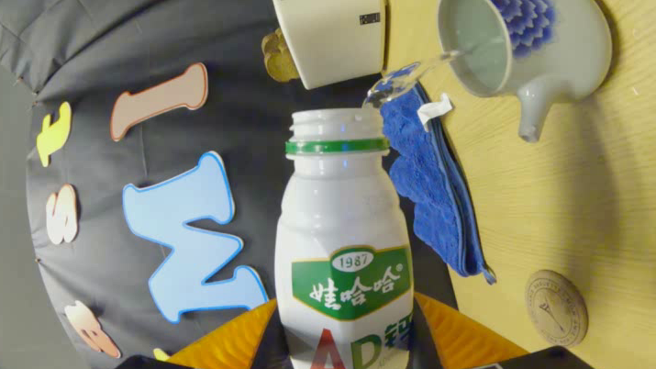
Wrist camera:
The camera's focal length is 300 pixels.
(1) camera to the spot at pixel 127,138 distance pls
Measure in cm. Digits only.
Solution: 60.0
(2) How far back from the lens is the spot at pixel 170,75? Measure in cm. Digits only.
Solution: 60.2
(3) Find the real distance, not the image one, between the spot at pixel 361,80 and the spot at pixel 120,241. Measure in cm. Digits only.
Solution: 71.4
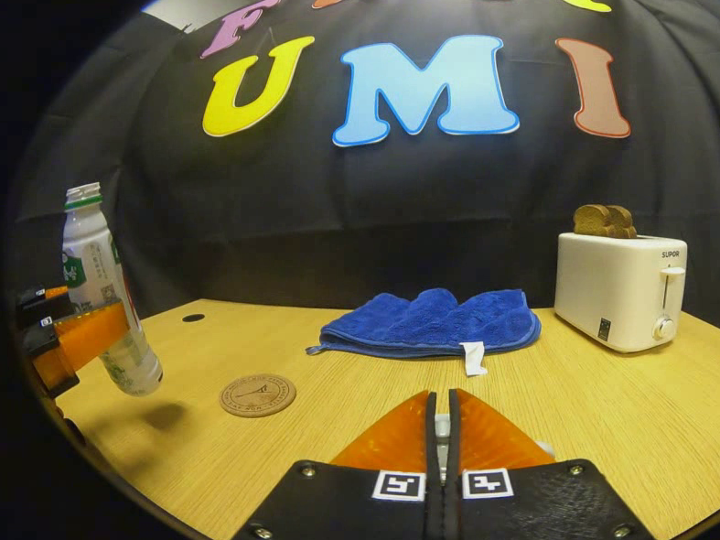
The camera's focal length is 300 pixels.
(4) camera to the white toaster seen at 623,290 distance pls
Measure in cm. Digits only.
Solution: 23.8
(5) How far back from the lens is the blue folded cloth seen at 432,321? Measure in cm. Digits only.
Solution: 37.9
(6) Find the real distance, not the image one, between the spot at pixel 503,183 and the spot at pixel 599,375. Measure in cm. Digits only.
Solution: 42.3
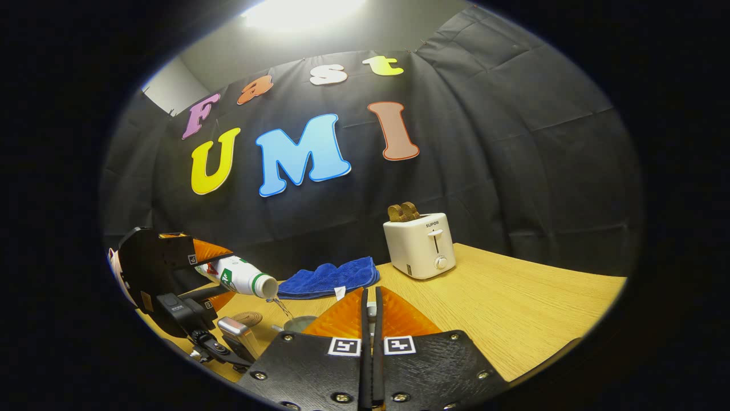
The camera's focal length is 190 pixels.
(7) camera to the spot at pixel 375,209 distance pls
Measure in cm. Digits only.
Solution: 67.4
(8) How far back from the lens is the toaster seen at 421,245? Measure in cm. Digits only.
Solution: 39.5
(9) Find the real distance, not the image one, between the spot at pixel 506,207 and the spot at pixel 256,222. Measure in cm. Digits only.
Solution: 93.0
